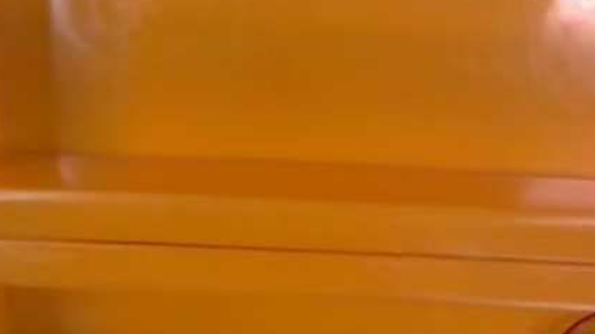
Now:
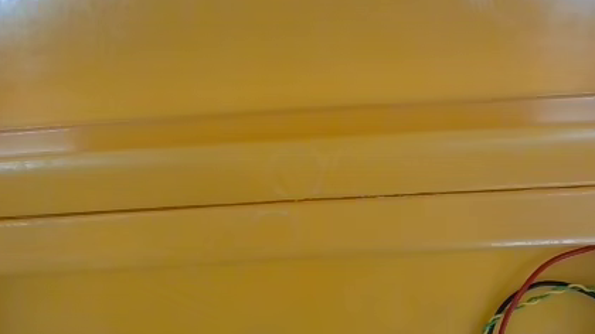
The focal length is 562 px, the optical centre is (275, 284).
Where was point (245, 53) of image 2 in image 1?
[343, 114]
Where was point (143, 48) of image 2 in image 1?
[255, 101]
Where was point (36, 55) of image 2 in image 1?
[159, 97]
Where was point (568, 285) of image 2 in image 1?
out of view
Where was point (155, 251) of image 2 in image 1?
[275, 284]
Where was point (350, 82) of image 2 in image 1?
[430, 149]
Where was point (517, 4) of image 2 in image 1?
[580, 99]
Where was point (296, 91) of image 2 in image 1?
[383, 151]
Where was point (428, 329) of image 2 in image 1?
out of view
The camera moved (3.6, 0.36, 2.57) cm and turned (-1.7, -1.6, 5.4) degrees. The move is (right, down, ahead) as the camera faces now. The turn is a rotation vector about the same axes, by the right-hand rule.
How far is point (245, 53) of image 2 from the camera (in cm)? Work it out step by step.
In image 1: (343, 114)
Lens distortion: small
Without the rotation = (343, 114) rotated by (1.7, 1.6, -5.4) degrees = (342, 89)
Parallax in x = 342 − 245 = 97 px
Pixels from centre = 342 − 275 = 67 px
Depth = (focal length × move right − pixels from centre × move ahead) ÷ parallax = (562 × 3.6 − 67 × 2.57) ÷ 97 = (2023.2 − 172.19) ÷ 97 = 1851.01 ÷ 97 = 19.1 cm
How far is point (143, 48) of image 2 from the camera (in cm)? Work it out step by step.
In image 1: (255, 101)
Lens distortion: small
Without the rotation = (255, 101) rotated by (1.7, 1.6, -5.4) degrees = (252, 85)
Parallax in x = 252 − 143 = 109 px
Pixels from centre = 252 − 275 = -23 px
Depth = (focal length × move right − pixels from centre × move ahead) ÷ parallax = (562 × 3.6 − (-23) × 2.57) ÷ 109 = (2023.2 − (-59.11)) ÷ 109 = 2082.31 ÷ 109 = 19.1 cm
